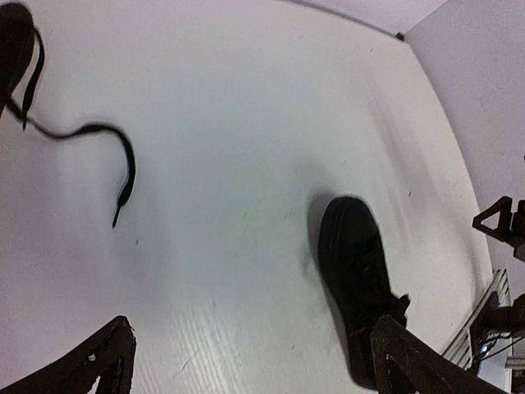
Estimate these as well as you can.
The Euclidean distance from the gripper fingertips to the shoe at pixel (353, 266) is 20 centimetres.
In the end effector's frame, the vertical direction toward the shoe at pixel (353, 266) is down.
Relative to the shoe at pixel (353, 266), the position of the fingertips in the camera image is lower.
